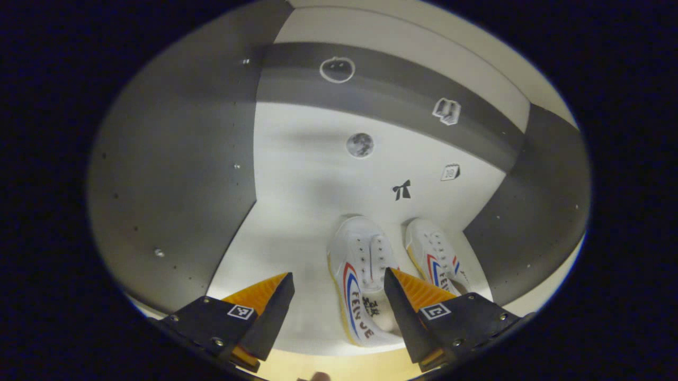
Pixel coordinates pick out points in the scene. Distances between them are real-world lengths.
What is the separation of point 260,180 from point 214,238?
0.145m

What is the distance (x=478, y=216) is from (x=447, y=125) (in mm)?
291

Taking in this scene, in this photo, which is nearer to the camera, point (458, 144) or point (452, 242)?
point (458, 144)

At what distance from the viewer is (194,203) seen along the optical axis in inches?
4.89

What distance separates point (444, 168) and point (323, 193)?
22.7cm

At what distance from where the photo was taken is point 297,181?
280mm

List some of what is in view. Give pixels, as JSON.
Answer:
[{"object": "shoe cabinet", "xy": [175, 174]}]

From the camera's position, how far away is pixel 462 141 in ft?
0.729

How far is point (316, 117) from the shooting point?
0.690 ft

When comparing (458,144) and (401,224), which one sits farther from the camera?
(401,224)

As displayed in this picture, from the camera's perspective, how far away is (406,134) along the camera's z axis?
22.6 centimetres

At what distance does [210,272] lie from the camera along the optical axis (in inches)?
5.98

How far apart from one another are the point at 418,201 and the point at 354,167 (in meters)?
0.156

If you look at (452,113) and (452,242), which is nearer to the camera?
(452,113)

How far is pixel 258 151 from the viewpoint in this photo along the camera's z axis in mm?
243

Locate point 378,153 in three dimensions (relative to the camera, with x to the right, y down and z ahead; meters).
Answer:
(0.060, -0.070, 0.249)

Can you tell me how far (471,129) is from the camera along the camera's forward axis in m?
0.206

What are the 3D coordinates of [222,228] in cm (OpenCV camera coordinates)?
(-16.3, 5.5, 19.1)
